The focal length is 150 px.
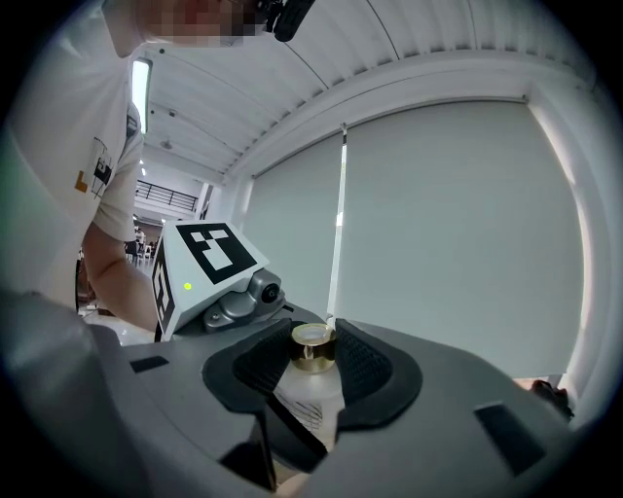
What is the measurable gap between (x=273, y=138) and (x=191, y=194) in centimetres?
761.8

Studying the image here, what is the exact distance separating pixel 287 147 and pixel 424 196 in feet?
5.707

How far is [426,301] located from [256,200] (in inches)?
91.99

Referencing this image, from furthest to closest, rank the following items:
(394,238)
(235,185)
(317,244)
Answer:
(235,185) > (317,244) > (394,238)

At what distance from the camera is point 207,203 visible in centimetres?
533.8

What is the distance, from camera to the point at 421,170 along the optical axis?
2.580ft

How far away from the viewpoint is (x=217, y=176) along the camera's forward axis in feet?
9.324

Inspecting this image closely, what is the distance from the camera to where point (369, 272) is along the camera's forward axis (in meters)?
0.916

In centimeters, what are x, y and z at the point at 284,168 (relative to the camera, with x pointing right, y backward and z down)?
(-39.2, -182.0, -99.4)

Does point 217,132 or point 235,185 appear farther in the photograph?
point 235,185

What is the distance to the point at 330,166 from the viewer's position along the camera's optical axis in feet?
4.280

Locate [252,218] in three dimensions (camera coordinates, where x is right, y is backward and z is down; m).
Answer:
(-0.930, -2.117, -0.380)

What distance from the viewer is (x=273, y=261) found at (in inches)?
62.43

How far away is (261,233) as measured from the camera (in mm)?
1855

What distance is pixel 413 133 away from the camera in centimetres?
83.3

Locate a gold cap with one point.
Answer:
[313,349]

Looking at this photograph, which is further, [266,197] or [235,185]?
[235,185]

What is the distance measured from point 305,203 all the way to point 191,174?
9.365ft
